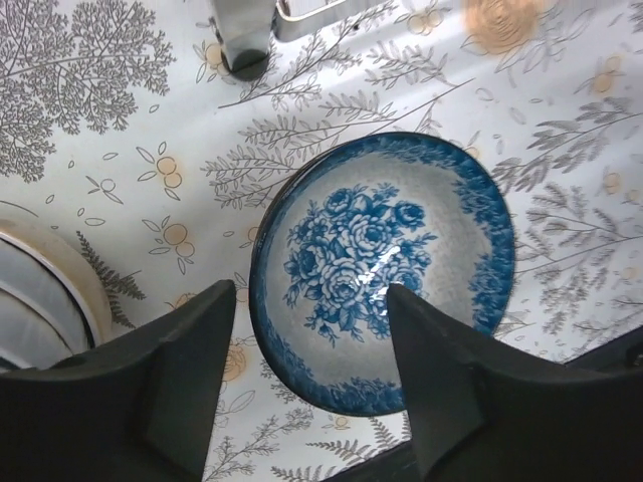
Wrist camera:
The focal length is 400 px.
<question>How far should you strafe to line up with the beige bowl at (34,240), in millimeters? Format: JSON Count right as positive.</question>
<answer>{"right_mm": -109}</answer>
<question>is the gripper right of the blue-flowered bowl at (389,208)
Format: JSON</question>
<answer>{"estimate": false}</answer>
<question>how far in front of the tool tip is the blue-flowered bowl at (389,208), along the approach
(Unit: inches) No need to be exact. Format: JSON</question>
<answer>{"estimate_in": 2}</answer>
